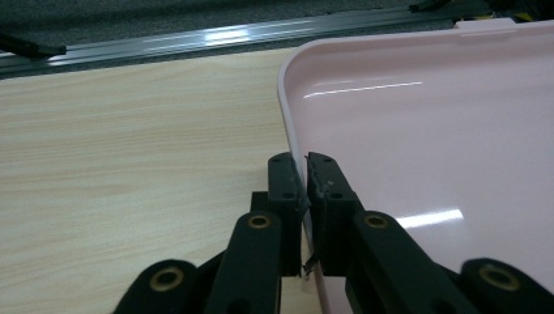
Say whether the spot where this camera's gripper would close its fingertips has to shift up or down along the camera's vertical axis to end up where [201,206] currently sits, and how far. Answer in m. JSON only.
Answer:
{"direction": "down", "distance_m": 0.028}

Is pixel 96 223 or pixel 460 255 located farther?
pixel 96 223

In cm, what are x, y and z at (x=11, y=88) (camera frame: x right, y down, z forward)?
(-22.0, -5.7, 23.3)

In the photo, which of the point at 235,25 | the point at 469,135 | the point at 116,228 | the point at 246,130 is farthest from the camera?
the point at 235,25

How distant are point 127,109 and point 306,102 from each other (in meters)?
0.152

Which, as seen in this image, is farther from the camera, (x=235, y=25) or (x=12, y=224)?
(x=235, y=25)

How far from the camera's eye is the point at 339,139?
0.169 meters

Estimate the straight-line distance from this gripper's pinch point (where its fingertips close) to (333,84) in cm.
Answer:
8.6

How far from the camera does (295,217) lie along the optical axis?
79mm

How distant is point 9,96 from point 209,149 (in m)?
0.171

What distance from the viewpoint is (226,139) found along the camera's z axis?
227 millimetres

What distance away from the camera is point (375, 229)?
2.67 inches

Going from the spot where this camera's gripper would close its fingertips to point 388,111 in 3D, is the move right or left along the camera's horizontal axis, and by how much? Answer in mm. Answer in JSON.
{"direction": "right", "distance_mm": 60}

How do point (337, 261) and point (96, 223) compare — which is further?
point (96, 223)

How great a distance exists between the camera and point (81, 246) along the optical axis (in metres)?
0.192

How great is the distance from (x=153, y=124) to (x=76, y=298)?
0.129 m

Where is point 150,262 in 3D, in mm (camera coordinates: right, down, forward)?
(-85, 71, 191)

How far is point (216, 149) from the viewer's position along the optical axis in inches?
8.77

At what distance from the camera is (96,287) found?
0.184 m

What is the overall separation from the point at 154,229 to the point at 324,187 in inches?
6.23

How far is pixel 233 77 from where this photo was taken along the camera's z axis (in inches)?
9.75

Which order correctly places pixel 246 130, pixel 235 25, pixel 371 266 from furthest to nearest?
pixel 235 25
pixel 246 130
pixel 371 266

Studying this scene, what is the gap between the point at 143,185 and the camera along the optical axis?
20.9cm

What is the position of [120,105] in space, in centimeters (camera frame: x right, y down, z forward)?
(-12.9, -4.3, 23.2)

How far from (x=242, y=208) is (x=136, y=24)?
109.2 cm

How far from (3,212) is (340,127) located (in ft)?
0.782

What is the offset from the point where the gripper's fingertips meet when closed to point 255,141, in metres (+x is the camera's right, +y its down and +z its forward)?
(-0.027, -0.020, 0.113)
